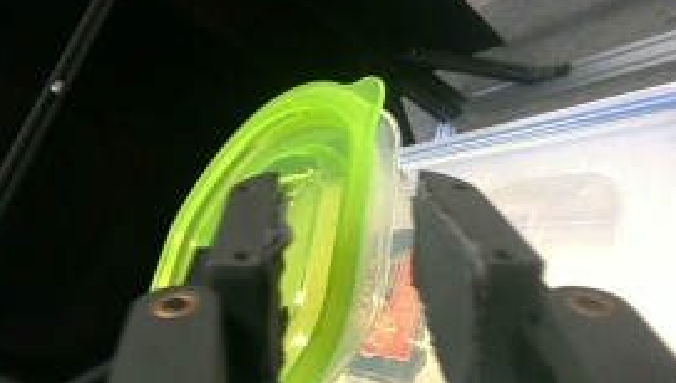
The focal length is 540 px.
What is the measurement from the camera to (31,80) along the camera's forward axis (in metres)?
1.039

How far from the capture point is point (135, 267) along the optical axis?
1.161 m

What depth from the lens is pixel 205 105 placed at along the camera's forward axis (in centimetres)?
129.2

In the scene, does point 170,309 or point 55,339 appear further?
point 55,339

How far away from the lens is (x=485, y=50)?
1.665 metres

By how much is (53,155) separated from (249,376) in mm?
1142

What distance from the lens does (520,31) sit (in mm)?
1616

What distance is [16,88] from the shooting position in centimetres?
102.1

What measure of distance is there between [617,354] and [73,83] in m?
1.195

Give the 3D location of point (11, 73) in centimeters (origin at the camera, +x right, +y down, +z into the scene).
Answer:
(-64.4, -23.3, 101.6)

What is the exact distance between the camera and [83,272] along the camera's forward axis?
1092 mm

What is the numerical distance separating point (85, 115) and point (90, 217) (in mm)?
216

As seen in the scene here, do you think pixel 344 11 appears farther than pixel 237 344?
Yes

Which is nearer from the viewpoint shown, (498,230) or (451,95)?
(498,230)

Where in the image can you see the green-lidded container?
(299, 212)

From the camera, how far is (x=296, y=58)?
142.5 centimetres

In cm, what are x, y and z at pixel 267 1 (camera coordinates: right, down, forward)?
(-18.3, -48.7, 136.9)

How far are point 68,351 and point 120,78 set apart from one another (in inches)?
23.09
